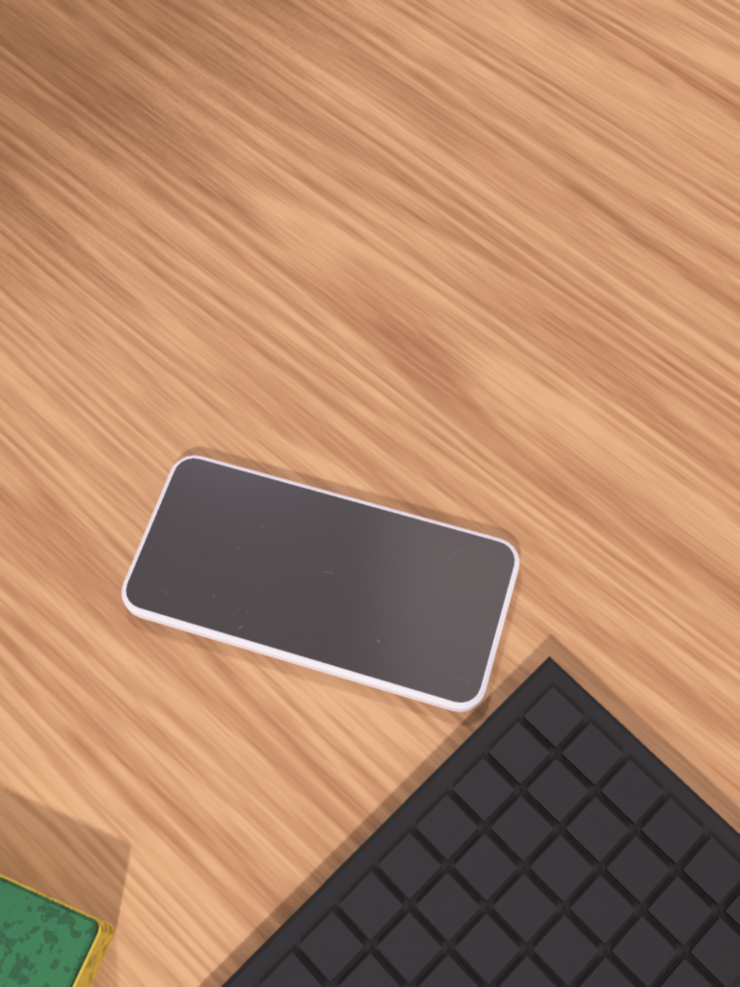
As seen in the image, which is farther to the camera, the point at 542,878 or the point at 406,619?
the point at 406,619

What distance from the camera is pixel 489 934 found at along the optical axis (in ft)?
1.290

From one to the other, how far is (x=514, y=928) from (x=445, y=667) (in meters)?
0.098

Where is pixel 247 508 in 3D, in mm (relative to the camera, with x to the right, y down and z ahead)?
(-51, 6, 470)

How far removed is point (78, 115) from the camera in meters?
0.568

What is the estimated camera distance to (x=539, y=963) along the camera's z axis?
392 millimetres

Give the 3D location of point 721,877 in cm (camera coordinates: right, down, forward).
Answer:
(12.3, 13.5, 39.9)

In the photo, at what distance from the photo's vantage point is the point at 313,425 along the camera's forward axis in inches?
19.45

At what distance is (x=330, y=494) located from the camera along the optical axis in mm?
472

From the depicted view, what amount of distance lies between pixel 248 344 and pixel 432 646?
0.537ft

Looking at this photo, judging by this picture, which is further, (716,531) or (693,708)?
(716,531)

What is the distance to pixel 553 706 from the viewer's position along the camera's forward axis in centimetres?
42.5

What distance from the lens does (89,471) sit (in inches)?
19.17

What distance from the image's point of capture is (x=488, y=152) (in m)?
0.553

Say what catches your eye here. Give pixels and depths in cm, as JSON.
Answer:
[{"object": "phone", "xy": [325, 581], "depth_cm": 45.6}]

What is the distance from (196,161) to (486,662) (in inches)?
11.23

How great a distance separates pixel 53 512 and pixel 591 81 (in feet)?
1.108

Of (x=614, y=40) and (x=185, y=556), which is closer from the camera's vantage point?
(x=185, y=556)
